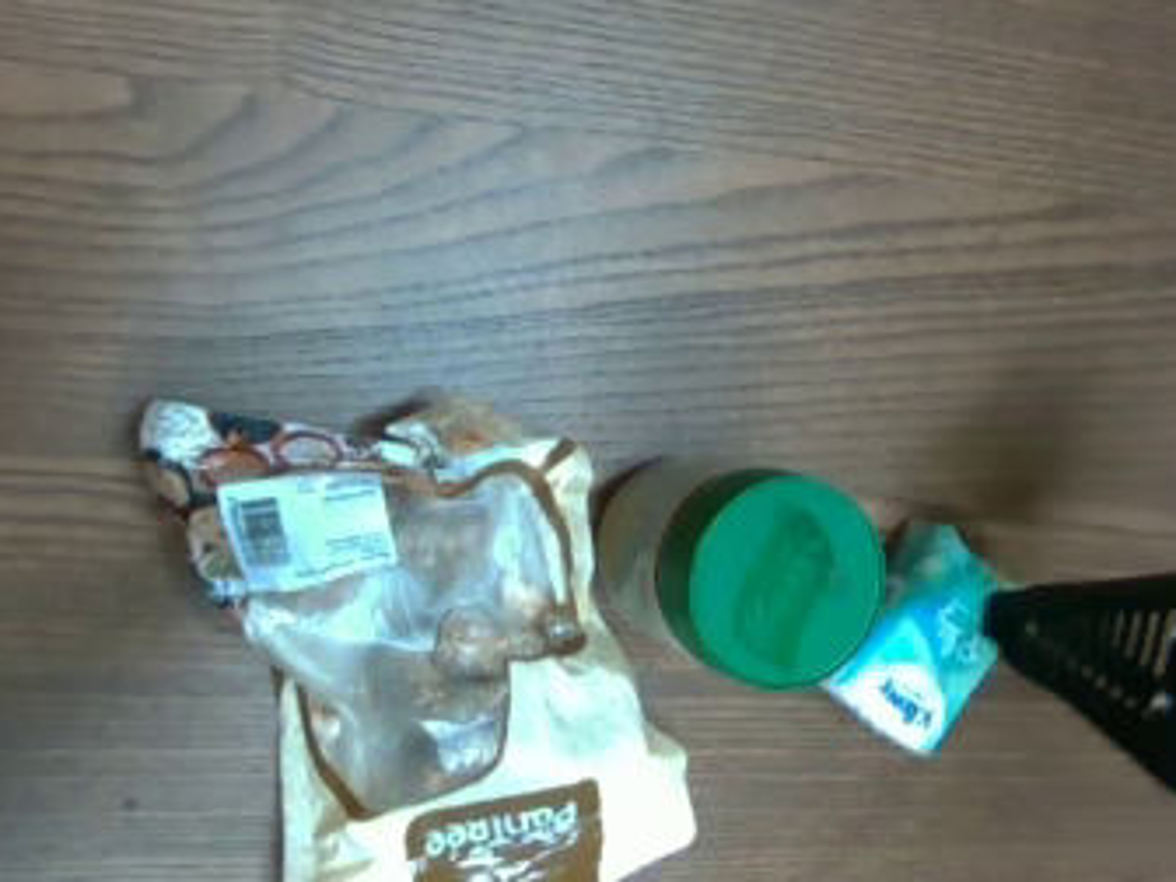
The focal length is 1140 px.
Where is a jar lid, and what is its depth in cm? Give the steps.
Location: (768, 554)
Edge pixels: (670, 531), (869, 619)
Size in pixels = √((869 − 670)² + (619 − 531)²) = 218 px
Actual size ≈ 6.8 cm
Depth = focal length × actual size ÷ size in pixels = 1140 × 6.8 ÷ 218 = 35.6 cm
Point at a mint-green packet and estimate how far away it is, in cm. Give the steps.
Location: (925, 659)
Edge pixels: (879, 734), (972, 553)
Size in pixels = √((972 − 879)² + (734 − 553)²) = 203 px
Actual size ≈ 7.5 cm
Depth = focal length × actual size ÷ size in pixels = 1140 × 7.5 ÷ 203 = 42.1 cm
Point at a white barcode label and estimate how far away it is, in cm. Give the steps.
Location: (302, 519)
Edge pixels: (231, 541), (387, 519)
Size in pixels = √((387 − 231)² + (541 − 519)²) = 158 px
Actual size ≈ 4.8 cm
Depth = focal length × actual size ÷ size in pixels = 1140 × 4.8 ÷ 158 = 34.6 cm
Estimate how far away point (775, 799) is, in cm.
44.3
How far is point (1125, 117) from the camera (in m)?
0.455
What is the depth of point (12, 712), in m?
0.371
